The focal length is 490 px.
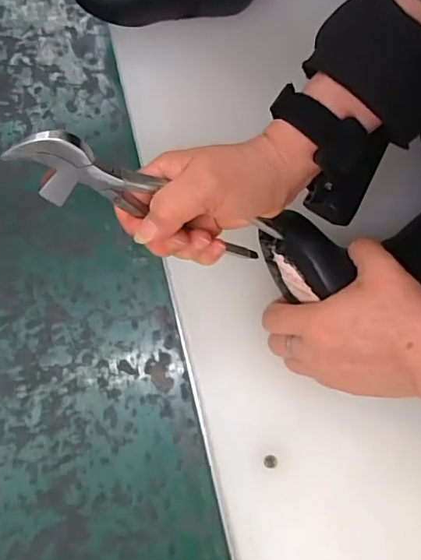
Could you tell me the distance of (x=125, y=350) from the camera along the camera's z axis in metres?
0.434

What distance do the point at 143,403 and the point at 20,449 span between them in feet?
0.362

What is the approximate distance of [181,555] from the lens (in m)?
0.429

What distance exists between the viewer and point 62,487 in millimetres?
418

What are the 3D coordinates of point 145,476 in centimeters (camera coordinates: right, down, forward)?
(-5.9, 16.4, 43.3)

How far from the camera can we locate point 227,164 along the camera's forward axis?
30.1cm

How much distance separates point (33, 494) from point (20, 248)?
8.13 inches

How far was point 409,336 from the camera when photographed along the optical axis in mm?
321

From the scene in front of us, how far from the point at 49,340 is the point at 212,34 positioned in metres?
0.309

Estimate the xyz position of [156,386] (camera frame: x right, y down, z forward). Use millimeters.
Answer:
(-51, 90, 436)

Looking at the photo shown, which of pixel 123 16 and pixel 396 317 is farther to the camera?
pixel 123 16

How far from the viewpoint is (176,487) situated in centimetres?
43.4

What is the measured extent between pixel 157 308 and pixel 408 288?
0.202 meters

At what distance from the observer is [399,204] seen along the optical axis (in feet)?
1.452

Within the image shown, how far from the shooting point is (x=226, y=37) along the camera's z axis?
43.2cm

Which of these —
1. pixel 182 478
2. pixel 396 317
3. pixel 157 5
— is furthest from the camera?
pixel 182 478

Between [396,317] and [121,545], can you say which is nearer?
[396,317]

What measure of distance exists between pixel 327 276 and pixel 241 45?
0.228 meters

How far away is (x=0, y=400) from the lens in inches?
16.28

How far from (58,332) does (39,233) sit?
0.090 meters

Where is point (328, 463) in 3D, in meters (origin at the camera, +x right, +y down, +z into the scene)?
(0.085, 0.137, 0.412)

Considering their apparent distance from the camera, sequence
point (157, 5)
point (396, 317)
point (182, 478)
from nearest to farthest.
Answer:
point (396, 317)
point (157, 5)
point (182, 478)
